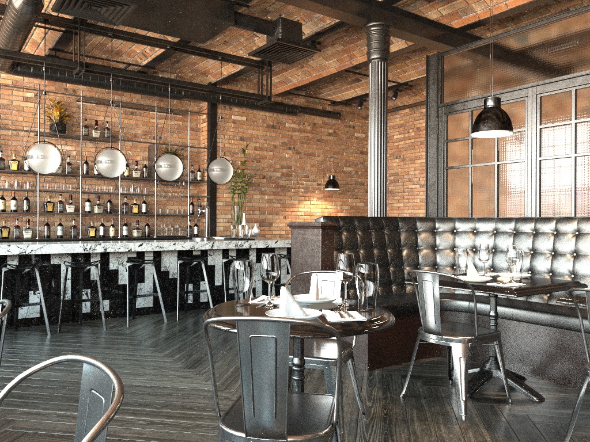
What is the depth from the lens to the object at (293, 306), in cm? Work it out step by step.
Edges: (280, 287), (321, 315)
Real span across the view ~ 19.9 cm
Apparent span = sqrt((321 - 280)**2 + (315 - 287)**2) = 50 px
Focal length ~ 510 px
Depth = focal length * real span / apparent span = 510 * 19.9 / 50 = 203.0 cm
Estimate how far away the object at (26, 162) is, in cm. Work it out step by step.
Edges: (26, 155), (29, 170)
Real span across the view ~ 22.3 cm
Apparent span = sqrt((29 - 26)**2 + (170 - 155)**2) = 15 px
Depth = focal length * real span / apparent span = 510 * 22.3 / 15 = 758.2 cm
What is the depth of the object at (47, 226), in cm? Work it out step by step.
Edges: (47, 217), (47, 238)
Real span across the view ~ 30.4 cm
Apparent span = 238 - 217 = 21 px
Depth = focal length * real span / apparent span = 510 * 30.4 / 21 = 738.3 cm
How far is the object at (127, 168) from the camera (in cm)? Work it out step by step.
Edges: (127, 161), (127, 176)
Real span across the view ~ 23.9 cm
Apparent span = 176 - 161 = 15 px
Depth = focal length * real span / apparent span = 510 * 23.9 / 15 = 812.6 cm
